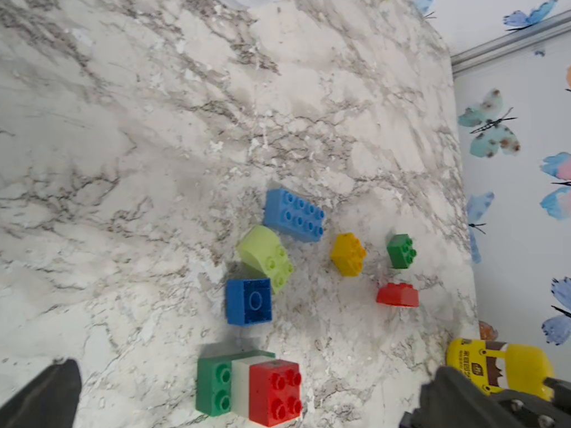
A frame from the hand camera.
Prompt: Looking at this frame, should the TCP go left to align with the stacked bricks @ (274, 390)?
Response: No.

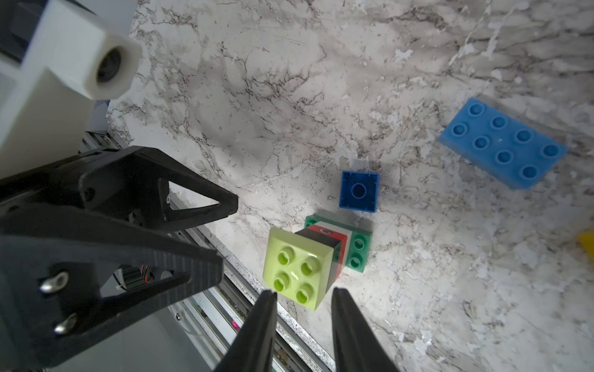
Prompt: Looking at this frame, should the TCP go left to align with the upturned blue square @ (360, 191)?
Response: No.

